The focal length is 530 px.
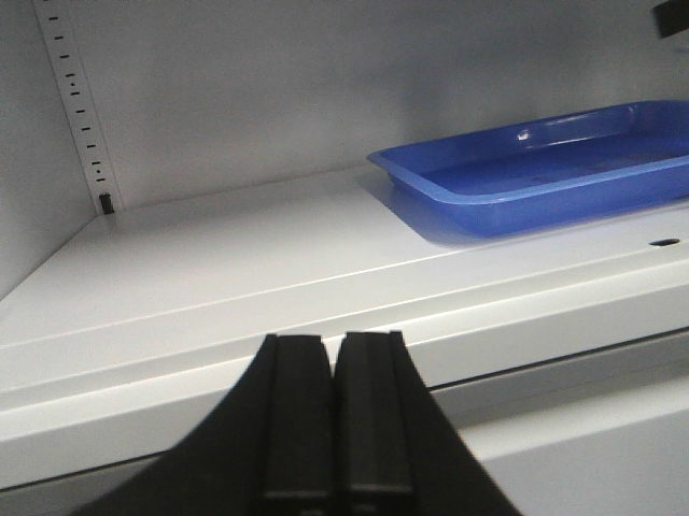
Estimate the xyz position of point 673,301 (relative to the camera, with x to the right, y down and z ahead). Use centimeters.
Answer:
(16.4, 3.2, 25.7)

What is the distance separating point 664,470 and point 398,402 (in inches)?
9.73

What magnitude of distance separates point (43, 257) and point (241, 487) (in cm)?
47.4

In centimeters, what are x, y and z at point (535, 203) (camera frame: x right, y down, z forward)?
(12.1, -1.8, 31.6)

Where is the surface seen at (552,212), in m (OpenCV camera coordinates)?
(0.134, -0.014, 0.325)

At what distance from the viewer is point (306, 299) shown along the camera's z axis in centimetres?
29.7

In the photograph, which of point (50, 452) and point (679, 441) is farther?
point (679, 441)

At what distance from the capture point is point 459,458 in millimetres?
76

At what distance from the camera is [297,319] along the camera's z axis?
27.4cm

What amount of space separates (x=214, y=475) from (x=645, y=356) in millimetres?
261

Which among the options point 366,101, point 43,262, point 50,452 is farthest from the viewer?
point 366,101

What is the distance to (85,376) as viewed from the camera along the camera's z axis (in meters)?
0.256

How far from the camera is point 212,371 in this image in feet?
0.806

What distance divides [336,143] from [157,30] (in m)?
0.238

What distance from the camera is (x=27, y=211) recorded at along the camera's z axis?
45.9 cm

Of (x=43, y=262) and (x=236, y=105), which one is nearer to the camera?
(x=43, y=262)

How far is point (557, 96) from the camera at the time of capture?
0.688 m

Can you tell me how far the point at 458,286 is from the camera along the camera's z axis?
0.278 meters

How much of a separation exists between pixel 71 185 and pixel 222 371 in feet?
1.357

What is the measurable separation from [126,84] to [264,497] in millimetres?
612

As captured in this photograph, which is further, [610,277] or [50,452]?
[610,277]

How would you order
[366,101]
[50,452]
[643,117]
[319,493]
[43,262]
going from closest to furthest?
[319,493] < [50,452] < [43,262] < [643,117] < [366,101]

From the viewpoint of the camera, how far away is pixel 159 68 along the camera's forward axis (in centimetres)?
60.2
